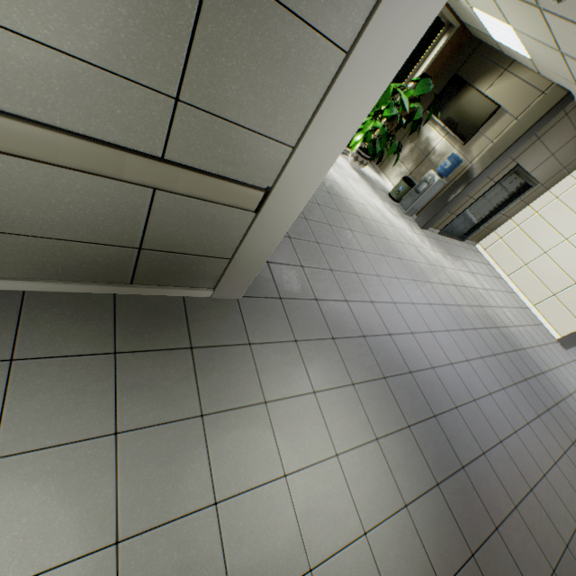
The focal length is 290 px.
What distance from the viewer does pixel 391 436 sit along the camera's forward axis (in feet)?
8.75

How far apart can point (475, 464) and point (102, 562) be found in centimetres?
333

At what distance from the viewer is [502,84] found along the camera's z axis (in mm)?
5844

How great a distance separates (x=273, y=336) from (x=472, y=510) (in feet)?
7.90

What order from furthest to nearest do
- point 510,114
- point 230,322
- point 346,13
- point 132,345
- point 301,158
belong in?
point 510,114
point 230,322
point 132,345
point 301,158
point 346,13

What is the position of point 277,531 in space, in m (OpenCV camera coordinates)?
(-0.06, 1.49, 1.76)

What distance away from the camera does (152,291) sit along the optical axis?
7.40ft

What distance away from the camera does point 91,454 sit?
1544 mm

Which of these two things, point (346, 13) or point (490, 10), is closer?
point (346, 13)

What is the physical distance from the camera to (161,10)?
1034 millimetres

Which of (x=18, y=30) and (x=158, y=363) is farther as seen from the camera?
(x=158, y=363)

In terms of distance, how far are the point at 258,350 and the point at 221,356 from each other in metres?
0.35

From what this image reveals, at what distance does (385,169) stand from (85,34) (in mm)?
8157

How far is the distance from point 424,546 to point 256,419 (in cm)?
161

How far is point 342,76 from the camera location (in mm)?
1383

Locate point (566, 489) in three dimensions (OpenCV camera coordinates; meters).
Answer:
(3.46, 2.50, 3.58)

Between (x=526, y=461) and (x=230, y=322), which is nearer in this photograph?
(x=230, y=322)

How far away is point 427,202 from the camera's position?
6.98 meters

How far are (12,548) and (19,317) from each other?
1163mm

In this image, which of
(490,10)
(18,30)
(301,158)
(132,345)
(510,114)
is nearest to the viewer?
(18,30)

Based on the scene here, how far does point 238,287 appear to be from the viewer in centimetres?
257

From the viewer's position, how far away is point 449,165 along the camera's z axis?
6258 millimetres

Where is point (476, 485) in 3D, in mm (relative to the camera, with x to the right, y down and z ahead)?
(1860, 1949, 2842)
